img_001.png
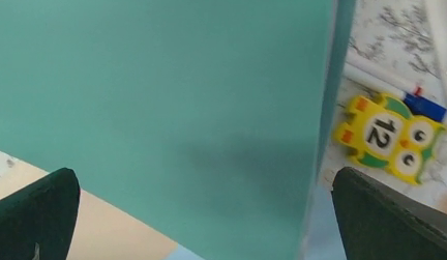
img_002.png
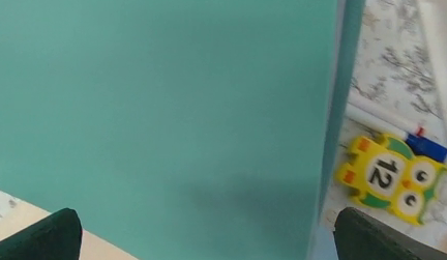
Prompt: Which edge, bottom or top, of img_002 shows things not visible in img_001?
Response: Top.

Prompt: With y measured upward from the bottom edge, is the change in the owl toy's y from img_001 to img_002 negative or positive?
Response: Negative.

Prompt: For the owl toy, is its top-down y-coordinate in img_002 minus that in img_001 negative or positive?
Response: Positive.

